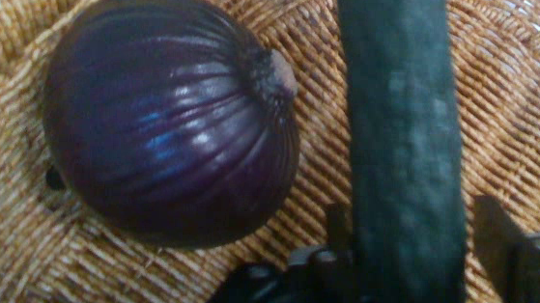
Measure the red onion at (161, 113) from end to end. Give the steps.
Real span ≈ 8.0 cm
Edge pixels: (61, 39), (281, 202)
Span in the image = √((281 - 61)² + (202 - 39)²) = 274 px
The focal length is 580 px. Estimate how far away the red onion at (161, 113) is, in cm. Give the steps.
Depth = focal length × real span / span in the image = 580 × 8.0 / 274 = 16.9 cm
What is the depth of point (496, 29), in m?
0.271
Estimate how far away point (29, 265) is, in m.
0.203
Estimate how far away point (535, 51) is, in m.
0.270
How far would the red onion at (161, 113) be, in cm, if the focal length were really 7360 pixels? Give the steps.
Depth = focal length × real span / span in the image = 7360 × 8.0 / 274 = 214.9 cm
